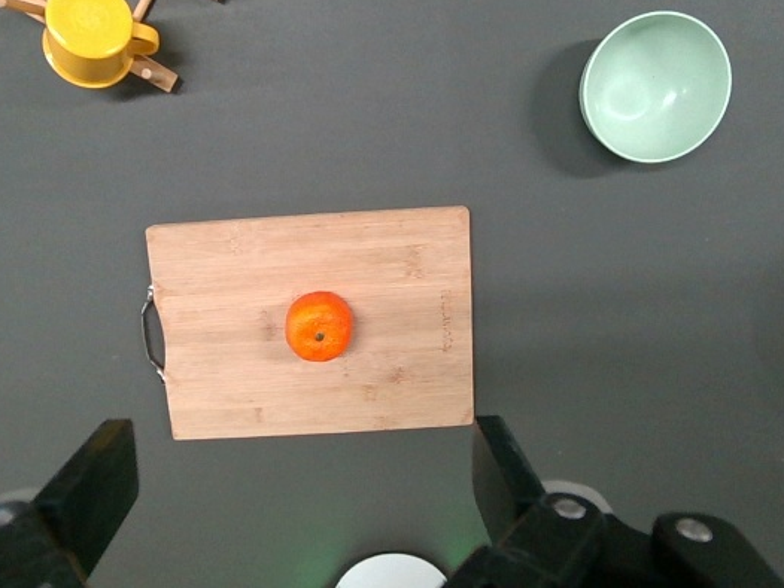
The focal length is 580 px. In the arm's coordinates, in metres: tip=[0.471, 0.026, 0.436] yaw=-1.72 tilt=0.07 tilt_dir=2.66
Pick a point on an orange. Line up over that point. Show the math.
Orange: pixel (319, 320)
Going straight down, the gripper lands at: (342, 233)
Gap right in the image ≈ -0.022 m
Gap up in the image ≈ -0.076 m
Image right, in the arm's axes = (cos(yaw), sin(yaw)) = (cos(-1.72), sin(-1.72)) = (-0.149, -0.989)
Image up, in the arm's axes = (-sin(yaw), cos(yaw)) = (0.989, -0.149)
Move = gap right * image right + gap up * image up = -0.022 * (-0.149, -0.989) + (-0.076) * (0.989, -0.149) = (-0.072, 0.033) m
New position = tip + move = (0.471, 0.026) + (-0.072, 0.033) = (0.399, 0.059) m
Distance to move = sqrt((-0.072)^2 + 0.033^2) = 0.079 m
Lined up already (within 0.02 m)? 0.079 >= 0.02, so no
